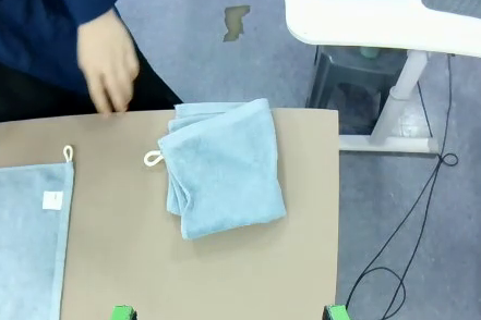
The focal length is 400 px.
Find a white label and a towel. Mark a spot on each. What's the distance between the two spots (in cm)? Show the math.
White label: at (53, 199), depth ≈ 64.9 cm
Towel: at (218, 147), depth ≈ 57.6 cm
Difference across the image ≈ 29.6 cm
Depth difference = 64.9 − 57.6 = 7.3 cm
Distance = √(difference across the image² + depth difference²) = √(29.6² + 7.3²) = 30.5 cm
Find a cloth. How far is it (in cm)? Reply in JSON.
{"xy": [2, 234], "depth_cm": 66.3}
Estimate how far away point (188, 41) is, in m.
1.650
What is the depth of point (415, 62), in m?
0.790
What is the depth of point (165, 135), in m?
0.628
